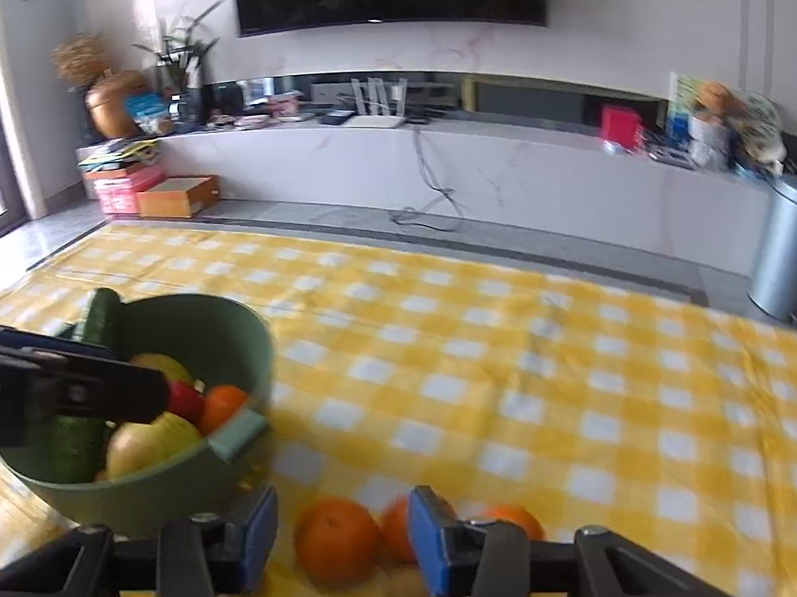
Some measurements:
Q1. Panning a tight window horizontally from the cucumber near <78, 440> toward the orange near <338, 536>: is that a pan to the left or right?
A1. right

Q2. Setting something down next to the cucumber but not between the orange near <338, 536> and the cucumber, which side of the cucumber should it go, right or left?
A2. left

